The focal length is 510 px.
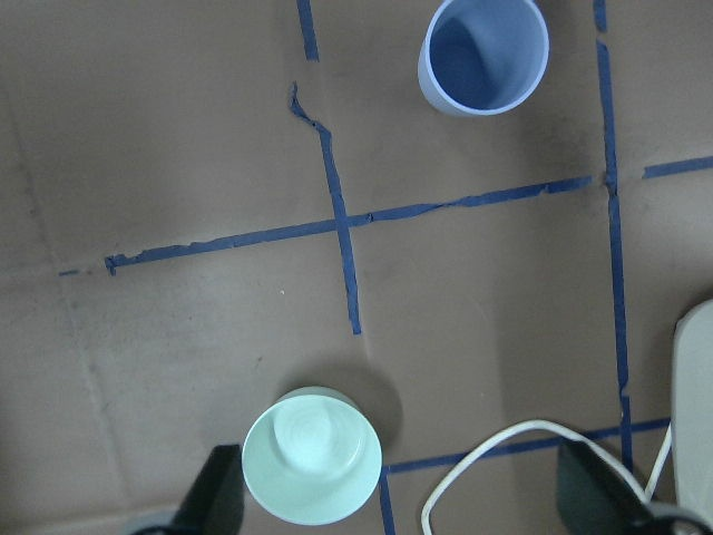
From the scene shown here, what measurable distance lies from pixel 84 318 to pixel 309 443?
23.2cm

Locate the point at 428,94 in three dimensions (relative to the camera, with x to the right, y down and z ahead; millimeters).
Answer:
(47, -124, 375)

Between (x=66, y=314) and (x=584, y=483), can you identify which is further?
(x=66, y=314)

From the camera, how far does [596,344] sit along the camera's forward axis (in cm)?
47.6

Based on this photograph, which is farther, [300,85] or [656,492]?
[656,492]

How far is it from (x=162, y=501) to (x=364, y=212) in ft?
1.109

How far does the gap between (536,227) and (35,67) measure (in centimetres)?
43.8

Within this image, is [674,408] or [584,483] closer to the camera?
[584,483]

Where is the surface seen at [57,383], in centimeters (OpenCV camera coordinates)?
(-27.8, 10.9, 46.6)

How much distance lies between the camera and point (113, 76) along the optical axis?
41.6 centimetres

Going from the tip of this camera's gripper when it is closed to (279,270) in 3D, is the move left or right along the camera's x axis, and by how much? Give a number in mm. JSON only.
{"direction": "left", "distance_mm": 85}

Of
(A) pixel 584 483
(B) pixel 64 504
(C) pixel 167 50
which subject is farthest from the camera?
(B) pixel 64 504

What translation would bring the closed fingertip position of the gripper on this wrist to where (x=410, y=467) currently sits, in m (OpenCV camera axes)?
(0.035, 0.135, 0.334)

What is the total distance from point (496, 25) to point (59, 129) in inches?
13.99

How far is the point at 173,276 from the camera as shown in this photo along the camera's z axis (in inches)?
17.74

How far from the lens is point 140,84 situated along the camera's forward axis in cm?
41.8

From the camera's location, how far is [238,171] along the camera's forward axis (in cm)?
43.5

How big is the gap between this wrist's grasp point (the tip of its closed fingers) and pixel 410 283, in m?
0.304

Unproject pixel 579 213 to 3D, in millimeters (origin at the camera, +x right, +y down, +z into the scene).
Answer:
(190, -44, 452)

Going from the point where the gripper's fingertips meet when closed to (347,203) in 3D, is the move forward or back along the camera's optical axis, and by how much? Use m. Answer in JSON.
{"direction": "forward", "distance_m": 0.284}

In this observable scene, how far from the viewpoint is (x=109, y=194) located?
0.435 metres

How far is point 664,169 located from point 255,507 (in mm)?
487

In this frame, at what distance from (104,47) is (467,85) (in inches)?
11.63

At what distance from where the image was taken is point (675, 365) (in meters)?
0.471

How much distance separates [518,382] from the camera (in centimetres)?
48.1

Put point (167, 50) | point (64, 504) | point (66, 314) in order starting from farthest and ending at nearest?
1. point (64, 504)
2. point (66, 314)
3. point (167, 50)

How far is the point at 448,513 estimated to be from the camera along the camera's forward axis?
505mm
